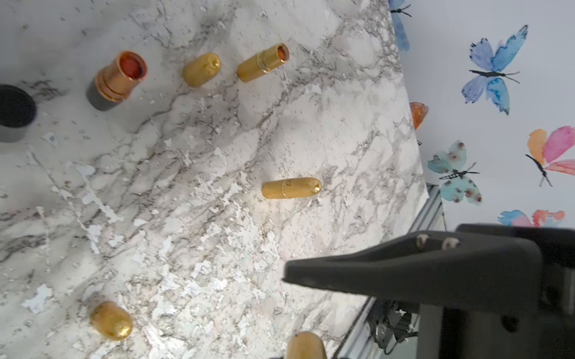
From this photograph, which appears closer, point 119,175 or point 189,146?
point 119,175

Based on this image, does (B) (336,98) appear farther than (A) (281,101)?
Yes

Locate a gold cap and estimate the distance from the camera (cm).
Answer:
(201, 68), 25.3 cm

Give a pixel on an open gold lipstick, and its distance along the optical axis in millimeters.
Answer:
[263,63], 281 millimeters

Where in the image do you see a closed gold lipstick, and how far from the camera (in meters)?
(290, 188), 0.289 meters

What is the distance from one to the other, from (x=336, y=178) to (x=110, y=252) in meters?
0.287

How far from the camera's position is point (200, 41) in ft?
0.924

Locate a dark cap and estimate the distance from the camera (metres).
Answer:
[8,109], 0.153 metres

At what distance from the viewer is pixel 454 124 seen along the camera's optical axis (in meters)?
0.644

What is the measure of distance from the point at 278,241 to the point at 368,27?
37.9 centimetres

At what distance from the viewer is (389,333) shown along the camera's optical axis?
1.511ft

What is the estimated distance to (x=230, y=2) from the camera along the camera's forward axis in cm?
30.9

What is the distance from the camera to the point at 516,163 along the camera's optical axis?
59.5 cm

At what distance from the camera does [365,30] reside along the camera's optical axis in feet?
1.637

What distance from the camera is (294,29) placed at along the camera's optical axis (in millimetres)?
375

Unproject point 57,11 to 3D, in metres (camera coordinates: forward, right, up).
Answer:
(0.210, -0.149, 0.102)

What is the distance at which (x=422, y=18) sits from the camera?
0.612 meters

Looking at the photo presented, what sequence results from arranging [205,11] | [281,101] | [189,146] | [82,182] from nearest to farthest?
[82,182] → [189,146] → [205,11] → [281,101]

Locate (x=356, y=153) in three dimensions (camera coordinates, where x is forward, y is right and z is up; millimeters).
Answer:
(460, 110, 36)

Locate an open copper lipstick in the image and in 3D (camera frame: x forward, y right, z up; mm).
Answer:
[117, 81], at (181, -98, 52)

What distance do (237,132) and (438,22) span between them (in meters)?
0.522

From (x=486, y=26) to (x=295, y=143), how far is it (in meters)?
0.466
